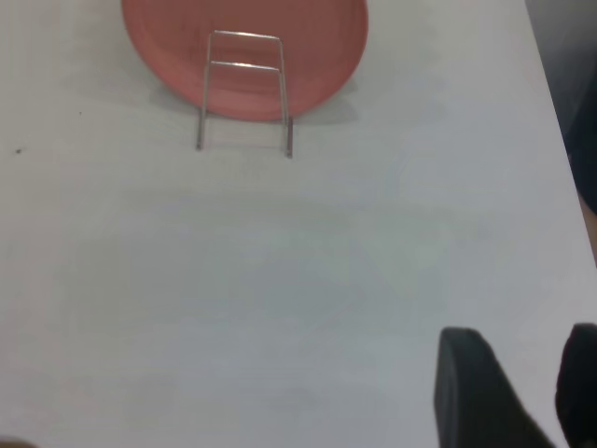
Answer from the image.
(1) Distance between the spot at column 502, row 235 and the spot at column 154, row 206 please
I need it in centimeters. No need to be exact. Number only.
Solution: 31
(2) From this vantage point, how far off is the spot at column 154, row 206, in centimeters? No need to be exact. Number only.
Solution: 50
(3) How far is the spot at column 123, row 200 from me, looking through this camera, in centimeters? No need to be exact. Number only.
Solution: 50
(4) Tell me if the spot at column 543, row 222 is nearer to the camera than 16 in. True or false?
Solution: false
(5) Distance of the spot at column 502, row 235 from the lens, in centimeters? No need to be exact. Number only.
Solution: 51
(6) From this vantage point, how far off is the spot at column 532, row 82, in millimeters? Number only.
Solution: 610
